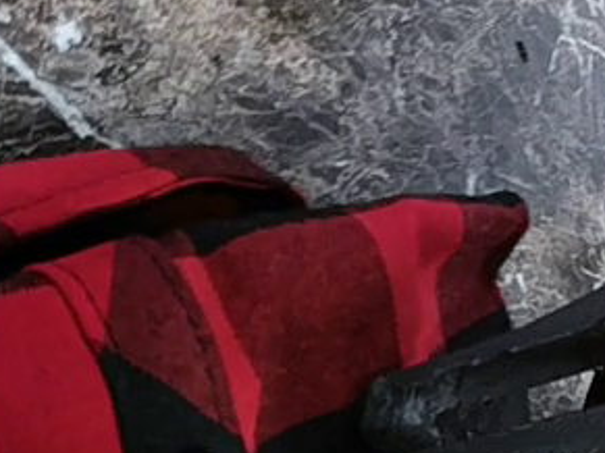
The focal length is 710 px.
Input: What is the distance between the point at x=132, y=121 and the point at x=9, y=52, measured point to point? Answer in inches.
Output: approximately 1.4 inches
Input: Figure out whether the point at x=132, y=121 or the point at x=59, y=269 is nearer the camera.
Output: the point at x=59, y=269
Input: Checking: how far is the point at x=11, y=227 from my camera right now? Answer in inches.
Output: approximately 4.7 inches
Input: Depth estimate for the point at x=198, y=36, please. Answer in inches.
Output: approximately 7.6 inches
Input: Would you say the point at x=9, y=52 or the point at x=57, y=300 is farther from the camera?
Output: the point at x=9, y=52
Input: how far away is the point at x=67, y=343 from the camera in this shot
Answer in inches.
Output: approximately 4.0 inches
